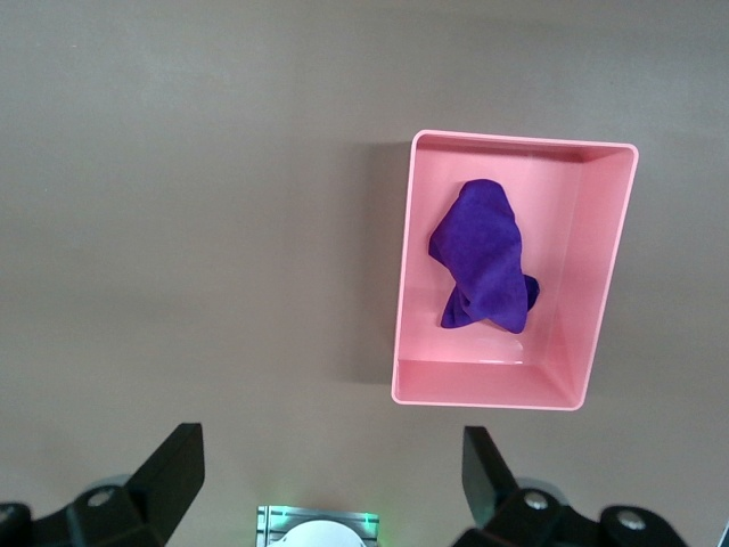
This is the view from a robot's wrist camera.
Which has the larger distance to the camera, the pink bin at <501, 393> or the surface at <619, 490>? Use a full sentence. When the pink bin at <501, 393> and the surface at <619, 490> are compared by camera distance, the farther is the surface at <619, 490>.
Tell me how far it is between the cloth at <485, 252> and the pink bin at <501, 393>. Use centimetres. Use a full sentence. The segment joining the cloth at <485, 252> and the pink bin at <501, 393> has a length of 18.2 centimetres.
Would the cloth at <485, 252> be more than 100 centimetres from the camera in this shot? No
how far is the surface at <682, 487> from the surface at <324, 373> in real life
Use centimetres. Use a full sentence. The distance of the surface at <324, 373> from the surface at <682, 487> is about 60.6 centimetres.
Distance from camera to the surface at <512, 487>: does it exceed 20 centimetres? No
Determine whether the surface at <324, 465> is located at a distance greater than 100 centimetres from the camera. No
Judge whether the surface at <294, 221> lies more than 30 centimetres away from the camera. Yes
